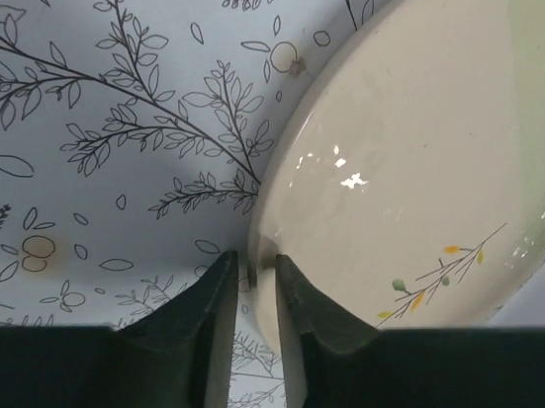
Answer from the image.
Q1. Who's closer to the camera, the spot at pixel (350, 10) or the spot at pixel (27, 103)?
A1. Looking at the spot at pixel (350, 10) and the spot at pixel (27, 103), the camera sits closer to the spot at pixel (27, 103).

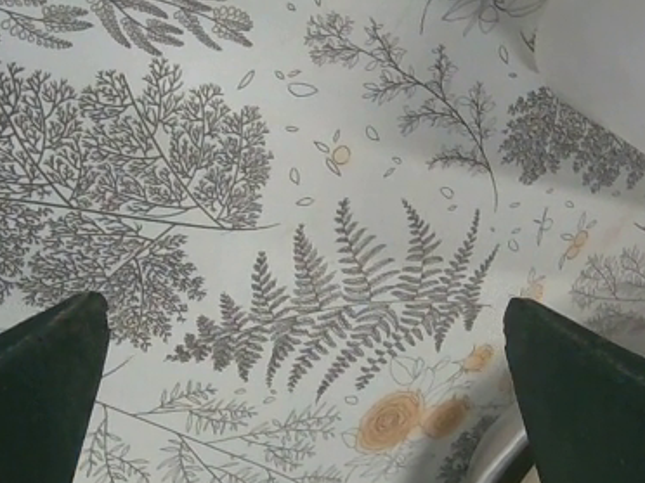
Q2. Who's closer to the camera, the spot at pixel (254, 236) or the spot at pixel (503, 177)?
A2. Looking at the spot at pixel (254, 236) and the spot at pixel (503, 177), the camera sits closer to the spot at pixel (254, 236).

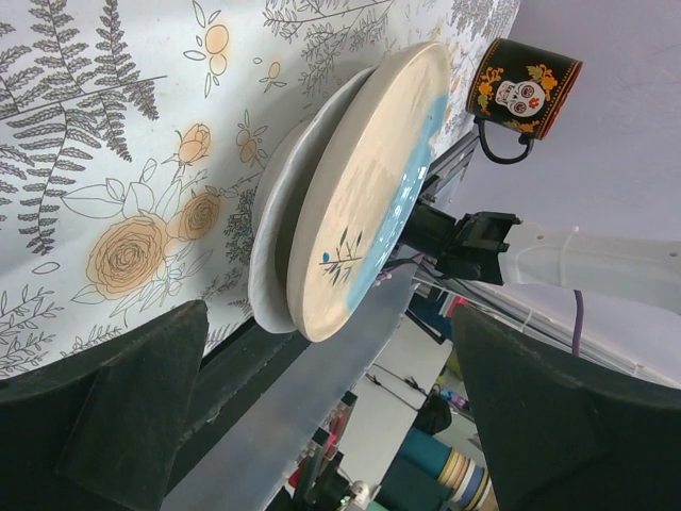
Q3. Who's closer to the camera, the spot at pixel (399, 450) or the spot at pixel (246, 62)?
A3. Looking at the spot at pixel (399, 450) and the spot at pixel (246, 62), the camera sits closer to the spot at pixel (246, 62).

